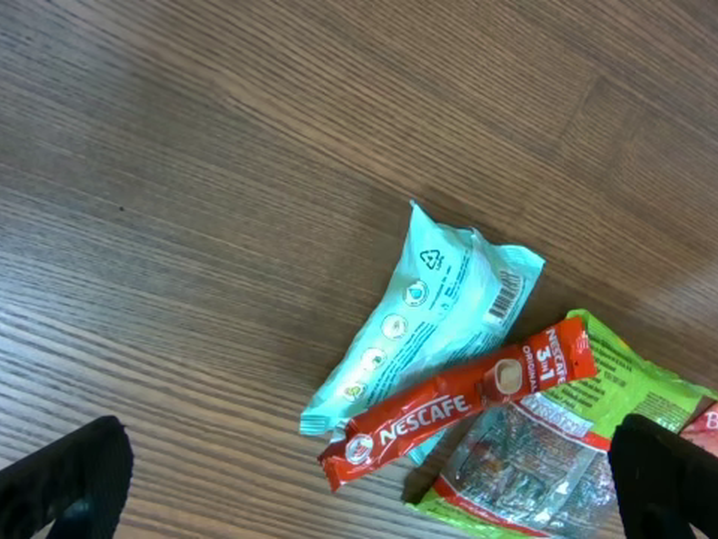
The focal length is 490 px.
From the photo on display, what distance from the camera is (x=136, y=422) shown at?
248 mm

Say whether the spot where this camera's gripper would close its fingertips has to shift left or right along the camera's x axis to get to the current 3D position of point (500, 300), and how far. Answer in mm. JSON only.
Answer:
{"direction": "right", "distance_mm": 68}

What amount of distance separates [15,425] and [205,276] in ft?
0.383

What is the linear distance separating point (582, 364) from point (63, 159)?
0.877ft

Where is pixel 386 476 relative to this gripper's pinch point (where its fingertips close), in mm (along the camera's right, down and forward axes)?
(15, 91, 196)

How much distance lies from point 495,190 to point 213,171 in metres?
0.140

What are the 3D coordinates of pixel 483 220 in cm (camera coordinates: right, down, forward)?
(6.6, -2.6, 25.5)

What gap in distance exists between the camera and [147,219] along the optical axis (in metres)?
0.220

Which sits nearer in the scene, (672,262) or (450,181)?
(450,181)

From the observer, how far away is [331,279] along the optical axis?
24.6 cm

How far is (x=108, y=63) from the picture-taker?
0.199 m

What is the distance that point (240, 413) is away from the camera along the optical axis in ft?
0.846

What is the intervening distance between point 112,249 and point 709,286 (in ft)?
1.131

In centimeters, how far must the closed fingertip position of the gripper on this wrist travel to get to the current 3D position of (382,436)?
14.3

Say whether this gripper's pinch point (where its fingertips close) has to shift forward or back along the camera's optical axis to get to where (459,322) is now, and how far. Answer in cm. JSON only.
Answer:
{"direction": "forward", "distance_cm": 13.7}

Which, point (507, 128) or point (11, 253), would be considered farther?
point (507, 128)

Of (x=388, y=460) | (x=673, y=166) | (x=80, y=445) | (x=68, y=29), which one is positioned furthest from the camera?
(x=673, y=166)

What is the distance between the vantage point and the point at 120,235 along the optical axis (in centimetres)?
22.0

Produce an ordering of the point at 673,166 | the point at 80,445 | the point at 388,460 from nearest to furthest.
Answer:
the point at 80,445
the point at 388,460
the point at 673,166

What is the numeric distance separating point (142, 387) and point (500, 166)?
0.693 feet

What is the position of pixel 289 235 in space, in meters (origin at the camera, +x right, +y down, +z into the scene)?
(-0.033, -0.016, 0.235)

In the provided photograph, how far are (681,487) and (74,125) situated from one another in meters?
0.232

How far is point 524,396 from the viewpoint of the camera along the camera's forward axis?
24.7 centimetres

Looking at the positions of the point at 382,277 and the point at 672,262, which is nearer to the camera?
the point at 382,277

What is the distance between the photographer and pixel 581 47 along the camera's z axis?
0.780 ft

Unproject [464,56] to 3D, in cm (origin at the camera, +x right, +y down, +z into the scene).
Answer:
(5.0, -10.1, 22.7)

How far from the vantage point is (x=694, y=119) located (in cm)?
26.3
